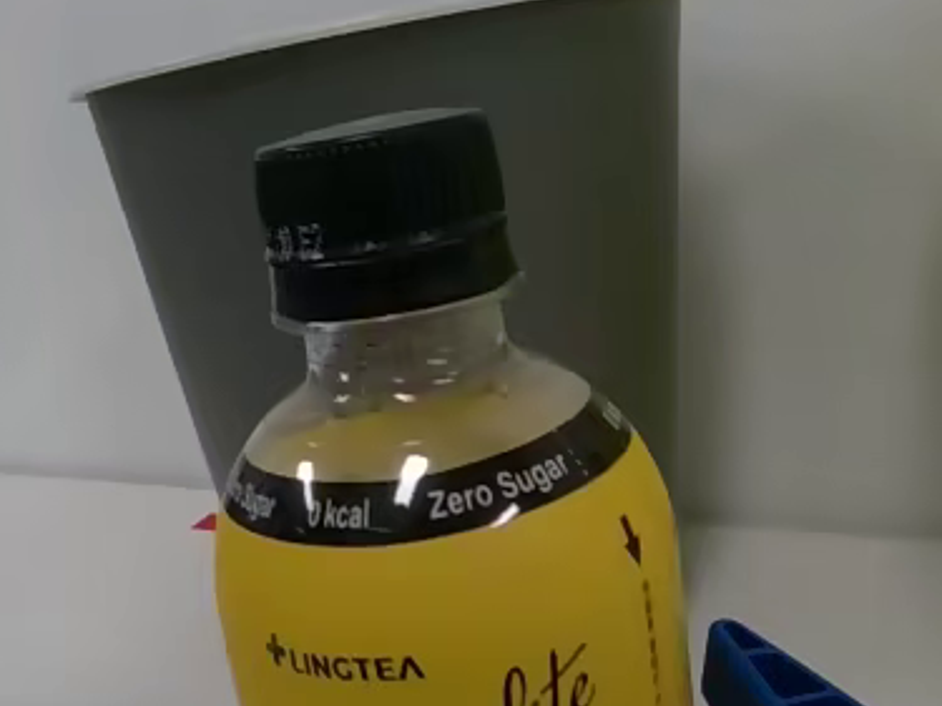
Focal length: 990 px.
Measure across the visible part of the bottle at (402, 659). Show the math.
True size ≈ 5.7 cm
Endpoints: (233, 675), (683, 633)
Size in the image = √((683 − 233)² + (675 − 633)²) = 452 px
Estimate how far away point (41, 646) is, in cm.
45.2
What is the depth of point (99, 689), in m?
0.409
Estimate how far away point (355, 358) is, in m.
0.117
